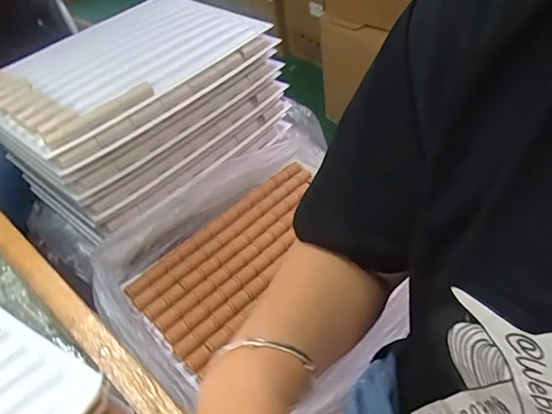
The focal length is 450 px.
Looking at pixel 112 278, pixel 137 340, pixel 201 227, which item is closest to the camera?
pixel 137 340

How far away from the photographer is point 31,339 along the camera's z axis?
0.409 metres

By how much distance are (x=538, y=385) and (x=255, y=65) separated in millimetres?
718

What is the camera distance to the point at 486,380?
254 mm

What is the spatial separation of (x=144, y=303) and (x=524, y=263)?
2.055ft

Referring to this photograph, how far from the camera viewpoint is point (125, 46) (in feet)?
2.666

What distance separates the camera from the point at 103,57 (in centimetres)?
79.8

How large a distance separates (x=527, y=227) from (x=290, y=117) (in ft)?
2.678

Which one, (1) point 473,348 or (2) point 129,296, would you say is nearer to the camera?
(1) point 473,348

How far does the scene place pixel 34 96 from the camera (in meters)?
0.700

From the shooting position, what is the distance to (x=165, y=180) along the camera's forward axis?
2.546 feet

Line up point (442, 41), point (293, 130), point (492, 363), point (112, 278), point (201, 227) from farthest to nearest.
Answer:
point (293, 130)
point (201, 227)
point (112, 278)
point (492, 363)
point (442, 41)

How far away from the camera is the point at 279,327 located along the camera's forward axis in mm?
295

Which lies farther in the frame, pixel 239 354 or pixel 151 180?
pixel 151 180

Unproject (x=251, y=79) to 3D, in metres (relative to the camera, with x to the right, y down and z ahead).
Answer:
(-0.045, -0.233, 0.835)

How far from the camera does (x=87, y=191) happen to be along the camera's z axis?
67.5 centimetres

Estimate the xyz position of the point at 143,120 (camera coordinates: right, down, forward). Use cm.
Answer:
(-19.8, -13.0, 68.9)

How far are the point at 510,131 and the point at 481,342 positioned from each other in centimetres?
11.7

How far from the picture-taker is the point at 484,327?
235 mm

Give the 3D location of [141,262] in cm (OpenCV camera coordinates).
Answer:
(-23.1, 9.5, 78.8)

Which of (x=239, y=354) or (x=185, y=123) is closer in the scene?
(x=239, y=354)

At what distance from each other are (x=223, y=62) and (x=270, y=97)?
156mm

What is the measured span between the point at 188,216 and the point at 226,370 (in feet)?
1.888
